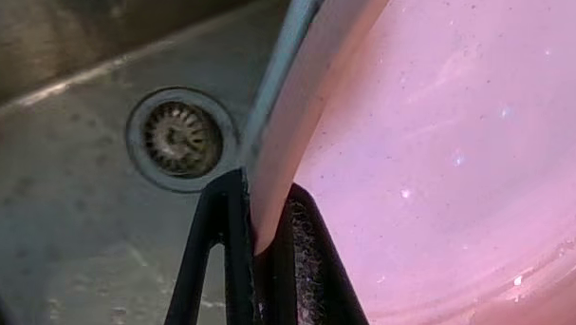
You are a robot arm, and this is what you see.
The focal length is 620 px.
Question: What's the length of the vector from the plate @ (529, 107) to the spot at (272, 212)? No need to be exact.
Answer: ~10cm

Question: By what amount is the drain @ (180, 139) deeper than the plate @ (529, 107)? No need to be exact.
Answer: ~42cm

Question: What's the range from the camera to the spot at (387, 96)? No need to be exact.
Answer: ~14cm

